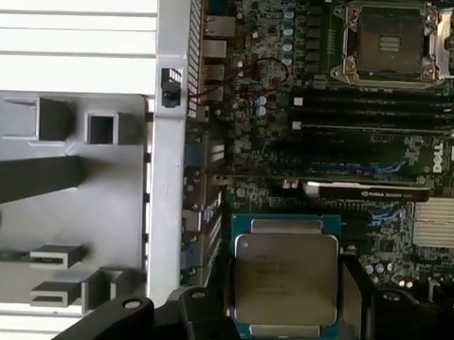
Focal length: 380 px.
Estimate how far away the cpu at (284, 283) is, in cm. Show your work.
True size ~ 5.0 cm
Edges: (284, 215), (284, 336)
Size in pixels = 336 - 215 = 121 px
Depth = focal length * true size / size in pixels = 380 * 5.0 / 121 = 15.7 cm
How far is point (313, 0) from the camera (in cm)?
33.5
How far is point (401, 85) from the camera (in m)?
0.34
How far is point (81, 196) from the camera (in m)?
0.36
